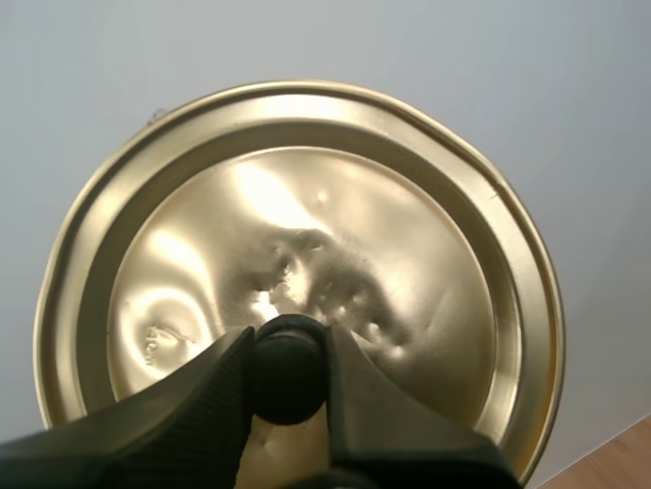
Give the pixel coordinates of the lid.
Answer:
[305, 235]

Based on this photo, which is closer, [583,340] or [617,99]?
[617,99]

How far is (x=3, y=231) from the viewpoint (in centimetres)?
33.2

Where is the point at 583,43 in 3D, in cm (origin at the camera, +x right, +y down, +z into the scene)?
(21.7, -17.3, 33.9)

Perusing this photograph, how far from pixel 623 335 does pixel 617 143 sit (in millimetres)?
248

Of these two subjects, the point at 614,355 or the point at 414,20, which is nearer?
the point at 414,20

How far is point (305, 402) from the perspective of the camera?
110mm

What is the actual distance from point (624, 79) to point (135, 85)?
42.3cm

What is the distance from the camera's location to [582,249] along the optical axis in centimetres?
41.4

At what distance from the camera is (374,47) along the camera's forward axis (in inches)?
12.87

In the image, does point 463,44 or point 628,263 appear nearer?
point 463,44

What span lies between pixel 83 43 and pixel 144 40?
0.149 feet

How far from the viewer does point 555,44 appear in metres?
0.34

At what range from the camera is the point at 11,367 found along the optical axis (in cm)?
36.8

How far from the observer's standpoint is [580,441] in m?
0.54

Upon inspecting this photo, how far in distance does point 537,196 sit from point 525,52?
0.13m

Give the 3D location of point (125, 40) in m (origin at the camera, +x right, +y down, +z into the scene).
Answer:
(-0.163, -0.160, 0.308)

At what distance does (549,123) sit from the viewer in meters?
0.35

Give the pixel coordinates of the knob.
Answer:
(289,375)
